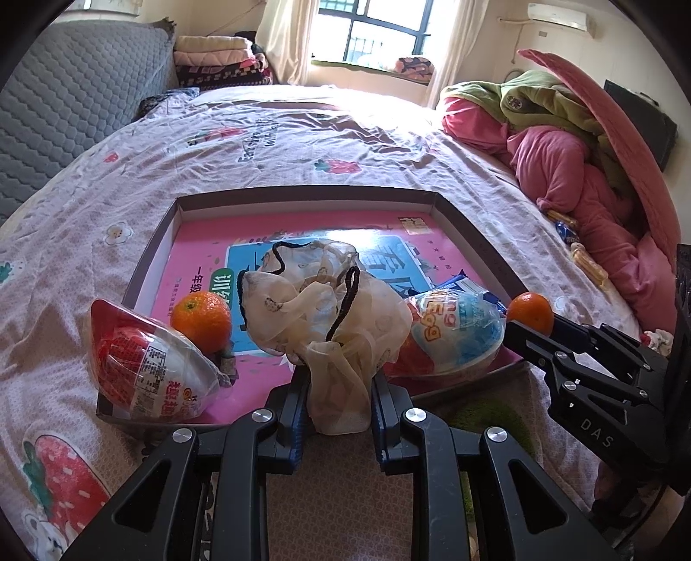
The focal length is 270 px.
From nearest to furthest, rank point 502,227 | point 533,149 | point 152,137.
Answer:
point 502,227 < point 152,137 < point 533,149

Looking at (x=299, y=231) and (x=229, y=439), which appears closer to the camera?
(x=229, y=439)

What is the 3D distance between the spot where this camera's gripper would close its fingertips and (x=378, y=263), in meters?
0.12

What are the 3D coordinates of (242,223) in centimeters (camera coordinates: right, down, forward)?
(-10.0, -7.3, 24.9)

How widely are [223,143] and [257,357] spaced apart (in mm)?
415

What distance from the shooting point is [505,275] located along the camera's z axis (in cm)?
21.0

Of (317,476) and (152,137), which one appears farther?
(152,137)

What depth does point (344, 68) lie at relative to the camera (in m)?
1.93

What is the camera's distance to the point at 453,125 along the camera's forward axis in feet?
2.36

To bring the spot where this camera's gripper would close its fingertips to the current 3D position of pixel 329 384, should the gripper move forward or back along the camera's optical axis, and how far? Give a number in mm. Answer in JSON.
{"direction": "back", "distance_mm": 35}

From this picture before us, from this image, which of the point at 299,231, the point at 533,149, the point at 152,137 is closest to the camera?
the point at 299,231

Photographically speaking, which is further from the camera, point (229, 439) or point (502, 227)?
point (502, 227)

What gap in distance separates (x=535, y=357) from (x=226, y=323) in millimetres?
184

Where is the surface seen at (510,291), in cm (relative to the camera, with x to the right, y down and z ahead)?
(15.0, -0.4, 20.4)

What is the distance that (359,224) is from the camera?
26.9cm

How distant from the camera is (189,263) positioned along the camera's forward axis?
0.20m

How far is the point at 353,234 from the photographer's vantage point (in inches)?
10.09

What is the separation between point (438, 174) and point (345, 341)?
0.44 meters

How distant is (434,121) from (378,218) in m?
0.77

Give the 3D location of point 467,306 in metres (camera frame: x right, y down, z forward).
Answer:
(0.064, 0.005, 0.125)

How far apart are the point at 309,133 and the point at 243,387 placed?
50.8cm

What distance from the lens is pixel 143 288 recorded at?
16.0cm

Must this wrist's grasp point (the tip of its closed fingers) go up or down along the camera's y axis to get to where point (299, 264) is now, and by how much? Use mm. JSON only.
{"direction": "up", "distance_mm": 48}

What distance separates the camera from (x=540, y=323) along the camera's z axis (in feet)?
0.46

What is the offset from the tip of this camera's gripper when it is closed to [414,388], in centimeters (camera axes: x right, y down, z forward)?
(4.0, 1.5, 0.4)

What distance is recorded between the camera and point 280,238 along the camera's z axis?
238 mm
